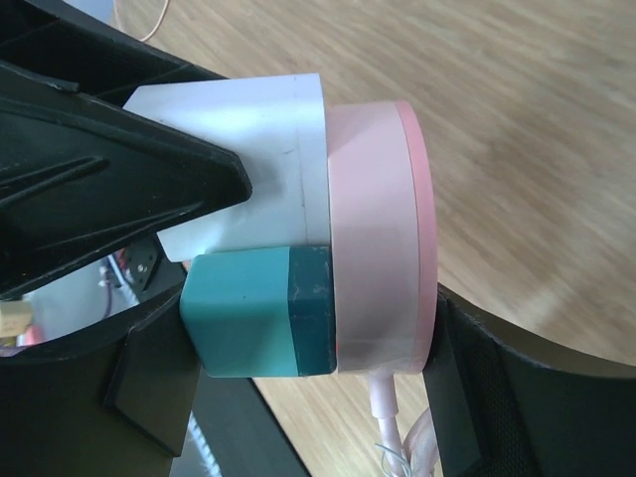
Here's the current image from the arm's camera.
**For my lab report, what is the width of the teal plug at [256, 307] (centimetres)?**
I'd put it at 4.3 cm.

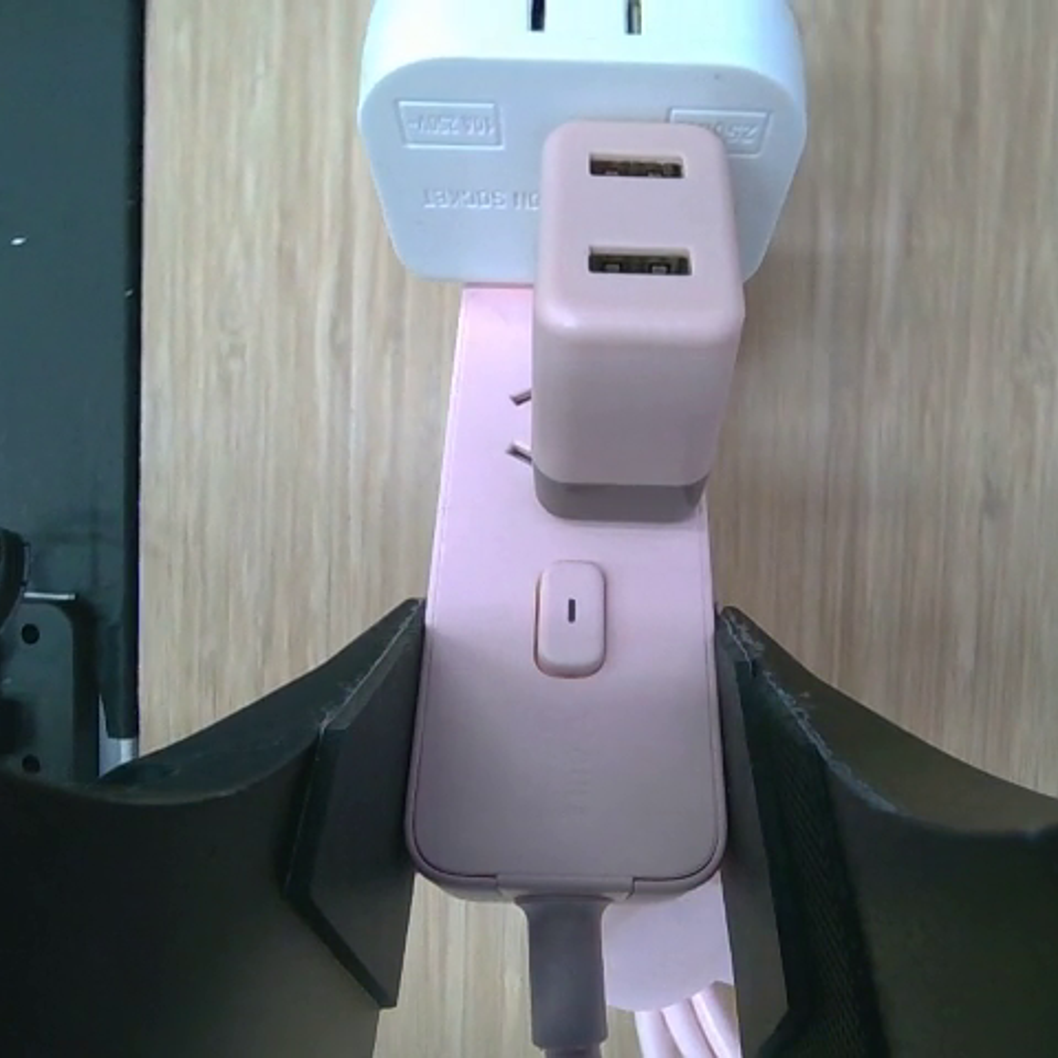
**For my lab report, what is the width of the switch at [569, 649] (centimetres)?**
I'd put it at 1.0 cm.

